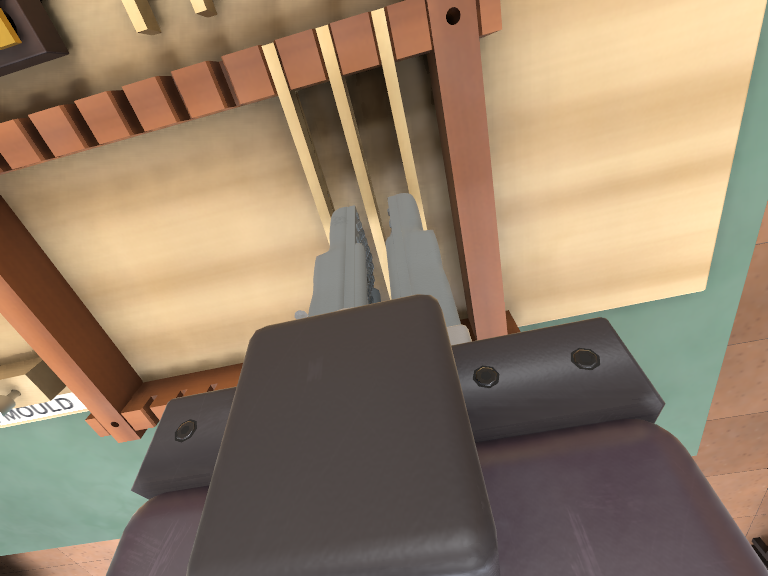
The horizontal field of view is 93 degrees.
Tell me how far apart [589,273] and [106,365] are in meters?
0.33

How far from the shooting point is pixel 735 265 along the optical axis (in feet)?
0.79

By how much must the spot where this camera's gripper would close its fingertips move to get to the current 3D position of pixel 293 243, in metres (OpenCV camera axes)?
(-0.053, -0.002, 0.066)

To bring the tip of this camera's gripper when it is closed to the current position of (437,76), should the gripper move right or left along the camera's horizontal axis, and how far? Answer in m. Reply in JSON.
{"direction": "right", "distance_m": 0.025}

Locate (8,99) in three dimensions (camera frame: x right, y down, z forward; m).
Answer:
(-0.188, -0.094, 0.184)

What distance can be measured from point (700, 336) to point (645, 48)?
20.7 centimetres

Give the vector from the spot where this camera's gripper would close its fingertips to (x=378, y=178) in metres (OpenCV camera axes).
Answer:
(-0.001, -0.035, 0.047)

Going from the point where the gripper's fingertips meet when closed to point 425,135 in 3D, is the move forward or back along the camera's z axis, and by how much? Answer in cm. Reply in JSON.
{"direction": "forward", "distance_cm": 3.6}

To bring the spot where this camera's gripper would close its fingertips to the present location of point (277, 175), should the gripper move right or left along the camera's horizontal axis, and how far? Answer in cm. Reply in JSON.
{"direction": "left", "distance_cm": 5.7}

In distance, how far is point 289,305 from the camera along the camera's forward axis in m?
0.24

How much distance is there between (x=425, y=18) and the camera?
0.14m

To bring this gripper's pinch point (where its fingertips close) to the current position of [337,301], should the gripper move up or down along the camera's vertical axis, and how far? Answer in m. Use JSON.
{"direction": "down", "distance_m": 0.029}

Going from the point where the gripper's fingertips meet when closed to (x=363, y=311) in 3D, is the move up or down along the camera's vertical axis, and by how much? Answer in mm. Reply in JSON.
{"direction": "down", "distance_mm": 29}

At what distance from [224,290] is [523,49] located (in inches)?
8.46

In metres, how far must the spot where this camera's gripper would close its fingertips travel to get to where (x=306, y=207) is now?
0.07

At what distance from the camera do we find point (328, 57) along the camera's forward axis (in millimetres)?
150

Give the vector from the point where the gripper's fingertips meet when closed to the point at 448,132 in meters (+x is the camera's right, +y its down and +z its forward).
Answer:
(0.031, -0.044, 0.008)

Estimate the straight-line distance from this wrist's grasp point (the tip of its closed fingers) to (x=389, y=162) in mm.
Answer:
61

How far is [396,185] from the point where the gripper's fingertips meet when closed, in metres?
0.06

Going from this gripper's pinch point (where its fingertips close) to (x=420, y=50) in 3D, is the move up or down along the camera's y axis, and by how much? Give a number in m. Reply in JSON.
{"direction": "up", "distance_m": 0.071}
